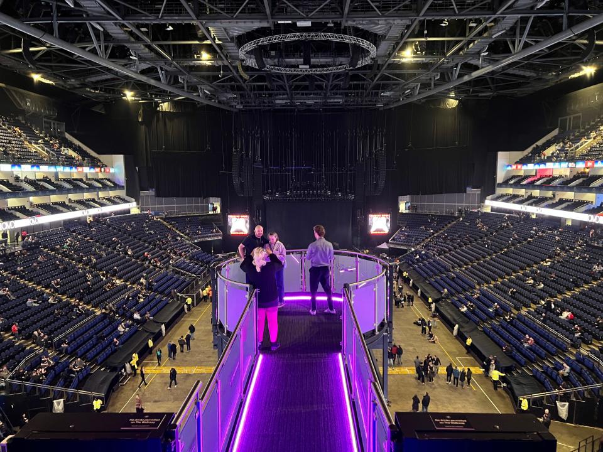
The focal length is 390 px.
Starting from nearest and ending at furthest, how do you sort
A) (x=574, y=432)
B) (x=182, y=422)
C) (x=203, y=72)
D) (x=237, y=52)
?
1. (x=182, y=422)
2. (x=574, y=432)
3. (x=237, y=52)
4. (x=203, y=72)

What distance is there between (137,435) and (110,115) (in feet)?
124

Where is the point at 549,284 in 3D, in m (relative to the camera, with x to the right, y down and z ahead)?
(12.40, 2.94, 19.67)

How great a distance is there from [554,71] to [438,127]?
423 inches

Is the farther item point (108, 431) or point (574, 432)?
point (574, 432)

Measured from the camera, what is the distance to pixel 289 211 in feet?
106

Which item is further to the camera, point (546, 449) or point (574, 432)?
point (574, 432)

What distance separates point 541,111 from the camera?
32781 mm

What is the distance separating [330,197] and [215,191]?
1078 cm

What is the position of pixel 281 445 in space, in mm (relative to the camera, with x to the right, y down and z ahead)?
(-219, 2359, 4223)

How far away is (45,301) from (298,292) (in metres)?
14.4

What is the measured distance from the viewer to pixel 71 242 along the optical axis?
83.6ft

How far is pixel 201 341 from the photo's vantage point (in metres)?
18.7

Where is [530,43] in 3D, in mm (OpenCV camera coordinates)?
(11259, -9004, 19328)

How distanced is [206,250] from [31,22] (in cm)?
2506

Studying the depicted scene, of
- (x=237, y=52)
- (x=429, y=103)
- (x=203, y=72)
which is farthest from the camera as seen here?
(x=429, y=103)

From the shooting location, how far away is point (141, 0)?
14.3 meters

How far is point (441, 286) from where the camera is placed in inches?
957

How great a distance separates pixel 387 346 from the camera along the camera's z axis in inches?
317

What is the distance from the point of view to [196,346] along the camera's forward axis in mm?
18156

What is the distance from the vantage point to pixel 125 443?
243cm

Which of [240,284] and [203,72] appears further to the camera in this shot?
[203,72]

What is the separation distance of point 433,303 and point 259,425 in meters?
19.4
